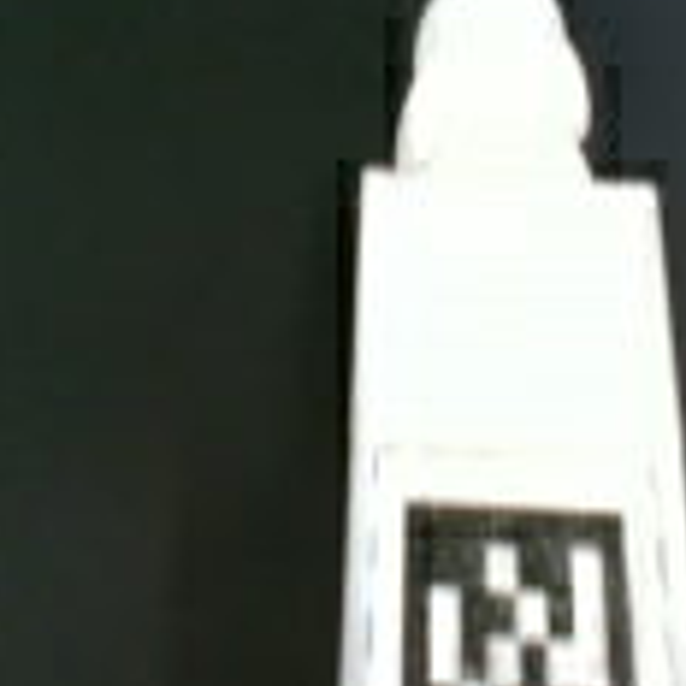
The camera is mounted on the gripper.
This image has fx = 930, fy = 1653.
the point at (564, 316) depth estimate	0.089 metres
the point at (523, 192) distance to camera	0.095 metres
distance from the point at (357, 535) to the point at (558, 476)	0.018 metres
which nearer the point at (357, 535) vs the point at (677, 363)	The point at (357, 535)
